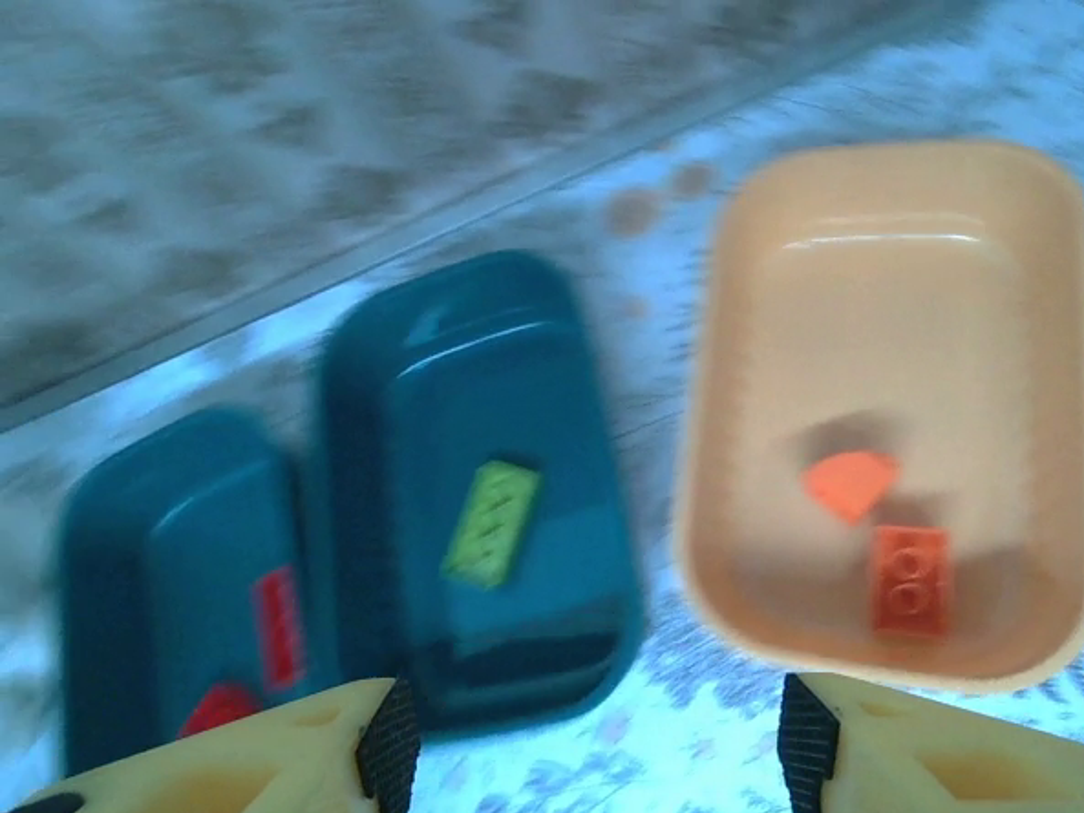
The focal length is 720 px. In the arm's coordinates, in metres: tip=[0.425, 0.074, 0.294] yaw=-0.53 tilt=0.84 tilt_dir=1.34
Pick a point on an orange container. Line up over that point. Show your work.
Orange container: pixel (903, 306)
Spot straight below the gripper: (779, 701)
Error right in the picture ≈ 0.085 m
Error up in the picture ≈ 0.193 m
Picture right, in the arm's axes = (cos(yaw), sin(yaw)) = (cos(-0.53), sin(-0.53)) = (0.863, -0.506)
Picture up, in the arm's axes = (-sin(yaw), cos(yaw)) = (0.506, 0.863)
Move = error right × picture right + error up × picture up = 0.085 × (0.863, -0.506) + 0.193 × (0.506, 0.863) = (0.171, 0.124) m
New position = tip + move = (0.425, 0.074) + (0.171, 0.124) = (0.596, 0.198) m
Distance to move = √(0.171² + 0.124²) = 0.211 m
Lined up before moving (within 0.02 m)? 0.211 ≥ 0.02, so no
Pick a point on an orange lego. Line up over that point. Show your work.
Orange lego: pixel (911, 556)
Spot straight below the gripper: (779, 701)
Error right in the picture ≈ 0.067 m
Error up in the picture ≈ 0.060 m
Picture right, in the arm's axes = (cos(yaw), sin(yaw)) = (cos(-0.53), sin(-0.53)) = (0.863, -0.506)
Picture up, in the arm's axes = (-sin(yaw), cos(yaw)) = (0.506, 0.863)
Move = error right × picture right + error up × picture up = 0.067 × (0.863, -0.506) + 0.060 × (0.506, 0.863) = (0.088, 0.018) m
New position = tip + move = (0.425, 0.074) + (0.088, 0.018) = (0.513, 0.092) m
Distance to move = √(0.088² + 0.018²) = 0.090 m
Lined up before moving (within 0.02 m)? 0.090 ≥ 0.02, so no
